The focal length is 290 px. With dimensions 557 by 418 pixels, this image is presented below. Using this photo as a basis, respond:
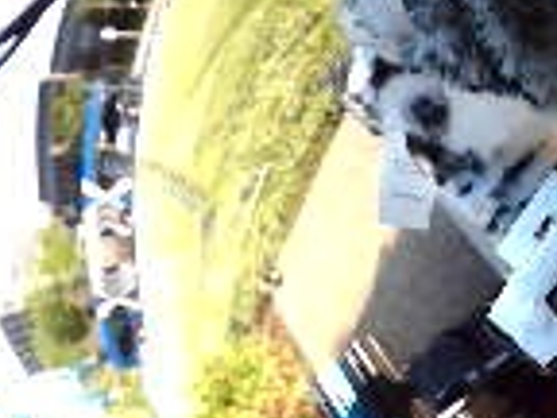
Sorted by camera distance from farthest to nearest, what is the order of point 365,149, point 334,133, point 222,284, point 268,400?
point 222,284 > point 268,400 > point 334,133 > point 365,149

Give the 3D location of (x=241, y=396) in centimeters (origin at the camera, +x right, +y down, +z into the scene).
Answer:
(-33.3, 119.9, 178.8)

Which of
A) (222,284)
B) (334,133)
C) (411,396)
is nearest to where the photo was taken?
(411,396)

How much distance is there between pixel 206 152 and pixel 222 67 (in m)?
0.882

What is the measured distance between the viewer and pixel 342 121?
4.838 feet

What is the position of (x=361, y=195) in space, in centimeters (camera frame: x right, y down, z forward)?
(36.9, -6.9, 133.3)

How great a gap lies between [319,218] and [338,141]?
0.424 meters

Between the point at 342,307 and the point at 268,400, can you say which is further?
the point at 268,400

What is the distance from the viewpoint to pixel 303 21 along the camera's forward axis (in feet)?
5.876

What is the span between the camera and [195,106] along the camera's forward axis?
12.509 ft

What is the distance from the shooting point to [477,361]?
1.625ft

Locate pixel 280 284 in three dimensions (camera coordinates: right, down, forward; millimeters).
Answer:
(-2, 513, 2060)

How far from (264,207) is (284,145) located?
462 millimetres

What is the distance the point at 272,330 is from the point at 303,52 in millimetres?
1931

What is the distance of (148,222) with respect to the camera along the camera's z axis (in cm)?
426.2

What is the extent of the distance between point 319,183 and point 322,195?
0.073 m

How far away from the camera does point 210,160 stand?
3250 mm

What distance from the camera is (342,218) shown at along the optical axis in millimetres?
1458

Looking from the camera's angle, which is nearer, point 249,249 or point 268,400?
point 268,400

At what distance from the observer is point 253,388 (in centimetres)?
183.7

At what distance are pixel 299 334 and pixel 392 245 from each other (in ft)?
3.428

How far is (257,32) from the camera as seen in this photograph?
2.406 meters

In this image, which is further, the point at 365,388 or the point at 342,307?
the point at 342,307
